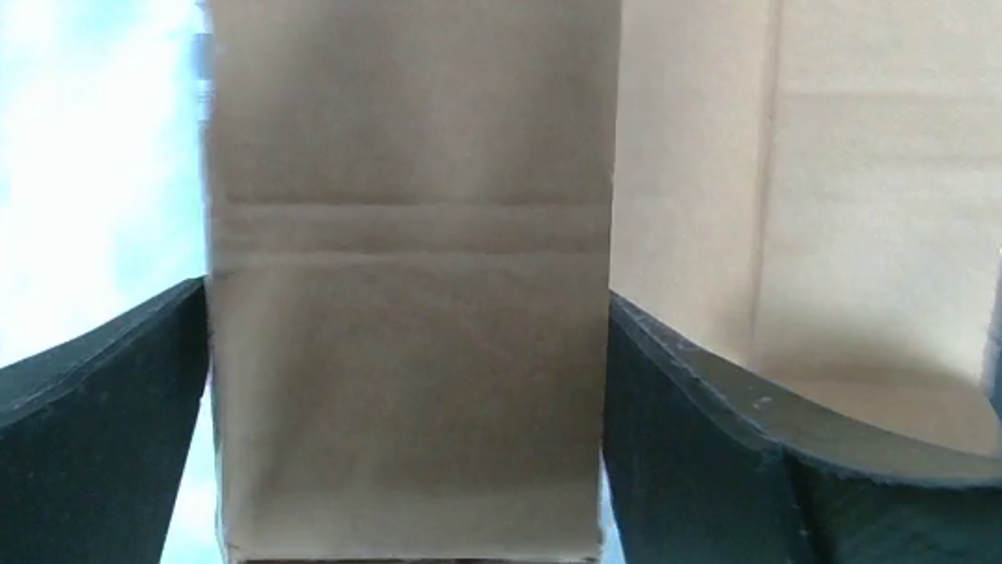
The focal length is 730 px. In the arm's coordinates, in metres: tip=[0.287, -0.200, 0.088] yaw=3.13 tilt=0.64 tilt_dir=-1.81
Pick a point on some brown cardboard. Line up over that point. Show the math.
Brown cardboard: at (411, 226)
Spot straight below the gripper: (397, 298)
Error right in the image ≈ 0.000 m
Error up in the image ≈ 0.023 m
Image right, in the arm's axes = (cos(yaw), sin(yaw)) = (cos(3.13), sin(3.13)) = (-1.000, 0.012)
Image up, in the arm's axes = (-sin(yaw), cos(yaw)) = (-0.012, -1.000)
Move = error right * image right + error up * image up = 0.000 * (-1.000, 0.012) + 0.023 * (-0.012, -1.000) = (0.000, -0.023) m
Goal = tip + move = (0.287, -0.200) + (0.000, -0.023) = (0.287, -0.223) m
Distance to move = sqrt(0.000^2 + (-0.023)^2) = 0.023 m
Lined up before moving (within 0.02 m)? 0.023 >= 0.02, so no
